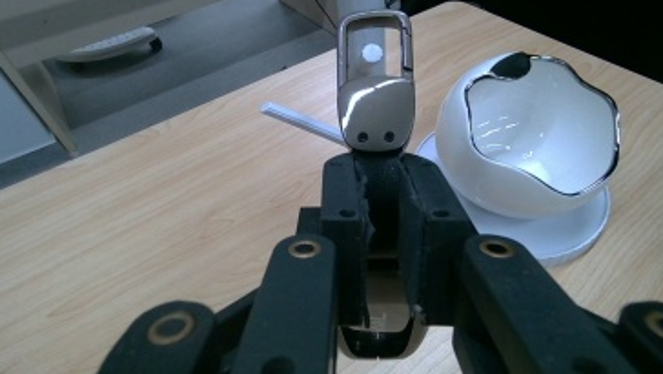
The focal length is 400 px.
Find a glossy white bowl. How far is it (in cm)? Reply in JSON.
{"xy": [529, 123], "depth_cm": 35.1}
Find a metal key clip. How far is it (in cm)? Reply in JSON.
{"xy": [367, 121], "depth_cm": 11.2}
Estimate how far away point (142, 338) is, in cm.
5.4
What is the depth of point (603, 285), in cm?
29.4
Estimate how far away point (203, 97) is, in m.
1.529
